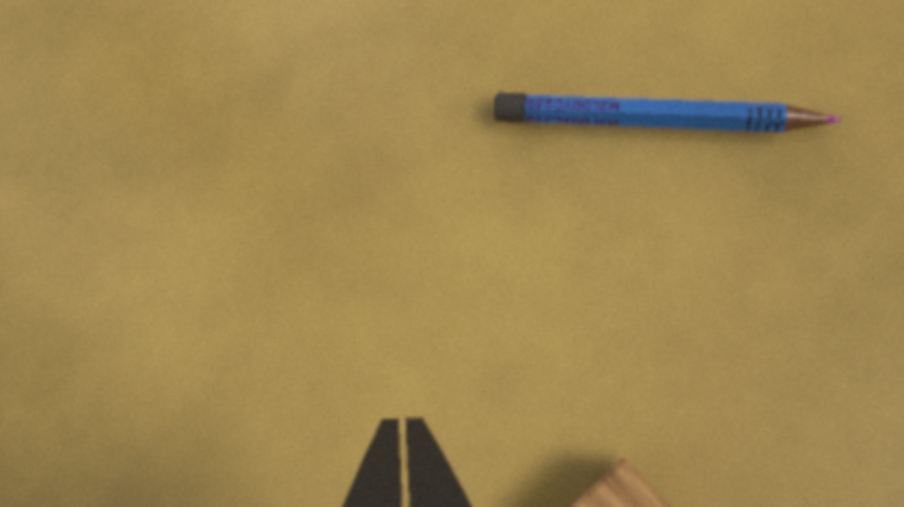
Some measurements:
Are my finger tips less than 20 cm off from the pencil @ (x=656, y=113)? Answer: Yes
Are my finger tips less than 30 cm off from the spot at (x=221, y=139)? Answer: Yes
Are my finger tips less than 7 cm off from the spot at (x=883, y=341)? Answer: No
